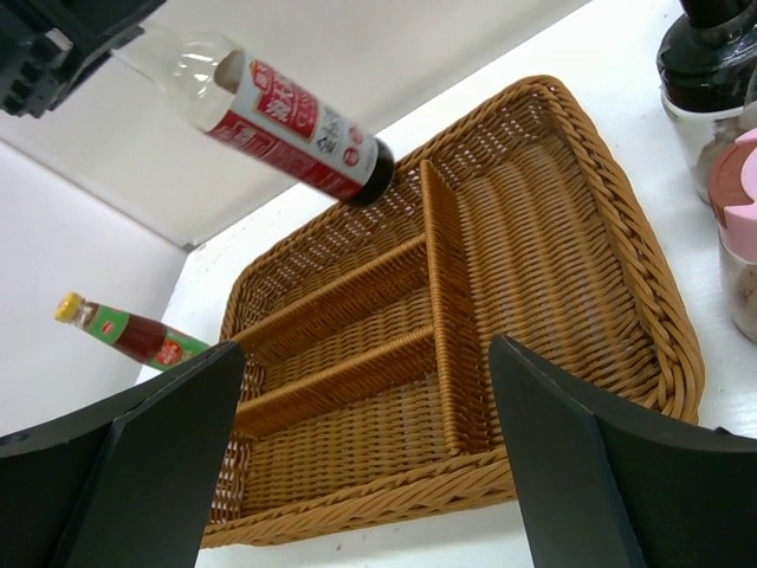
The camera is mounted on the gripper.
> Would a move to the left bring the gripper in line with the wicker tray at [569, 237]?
No.
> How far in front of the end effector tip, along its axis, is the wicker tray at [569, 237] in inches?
About 6.2 inches.
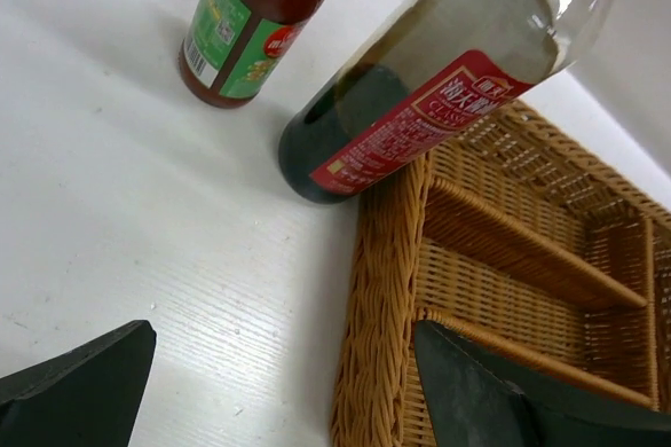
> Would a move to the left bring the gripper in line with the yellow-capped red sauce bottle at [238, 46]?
Yes.
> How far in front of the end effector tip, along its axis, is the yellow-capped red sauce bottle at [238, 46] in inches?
About 6.2 inches.
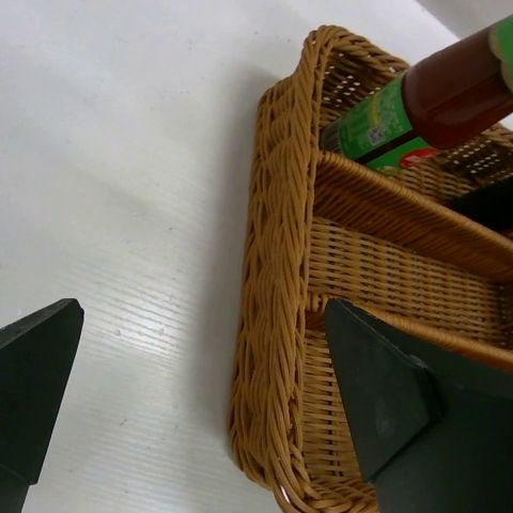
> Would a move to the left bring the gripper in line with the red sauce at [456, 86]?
No.
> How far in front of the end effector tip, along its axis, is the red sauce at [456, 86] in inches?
About 4.7 inches.
